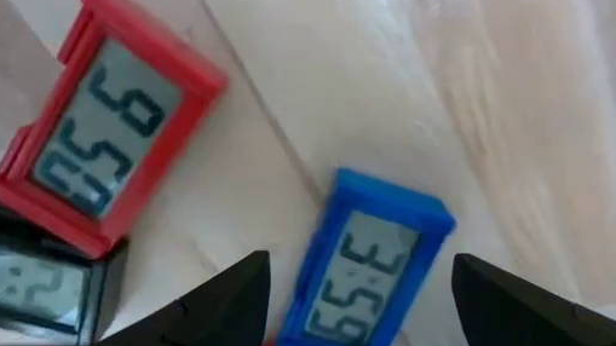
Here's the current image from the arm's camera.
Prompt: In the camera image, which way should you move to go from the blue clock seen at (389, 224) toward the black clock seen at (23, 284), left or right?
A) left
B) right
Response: A)

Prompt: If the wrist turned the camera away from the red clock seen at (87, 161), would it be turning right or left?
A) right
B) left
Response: A)

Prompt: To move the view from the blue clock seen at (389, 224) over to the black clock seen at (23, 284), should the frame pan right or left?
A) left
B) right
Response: A)

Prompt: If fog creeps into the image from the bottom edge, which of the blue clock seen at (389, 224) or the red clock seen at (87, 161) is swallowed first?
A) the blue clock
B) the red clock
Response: A)

